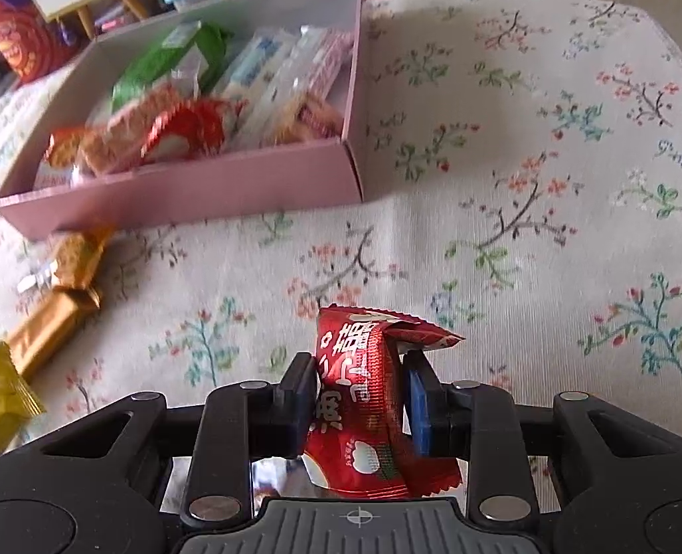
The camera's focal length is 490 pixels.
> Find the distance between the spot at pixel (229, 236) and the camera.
26.7 cm
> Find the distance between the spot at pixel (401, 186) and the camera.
25.4 cm
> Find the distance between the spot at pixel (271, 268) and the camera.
24.8 cm
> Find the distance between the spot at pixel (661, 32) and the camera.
27.1 cm
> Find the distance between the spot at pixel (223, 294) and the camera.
24.7 cm
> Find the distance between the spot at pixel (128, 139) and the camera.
27.0 cm
